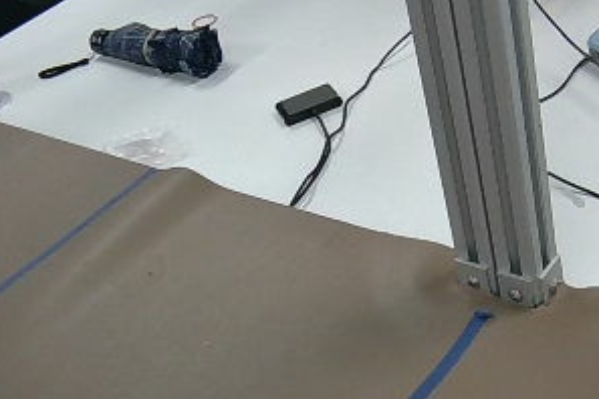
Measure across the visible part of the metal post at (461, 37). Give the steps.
Actual span ~ 6.2 cm
Edge pixels: (417, 43), (527, 29)
Apparent span = sqrt((527 - 417)**2 + (43 - 29)**2) = 111 px
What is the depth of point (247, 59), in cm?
128.0
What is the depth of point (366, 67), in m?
1.179
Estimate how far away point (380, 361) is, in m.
0.615
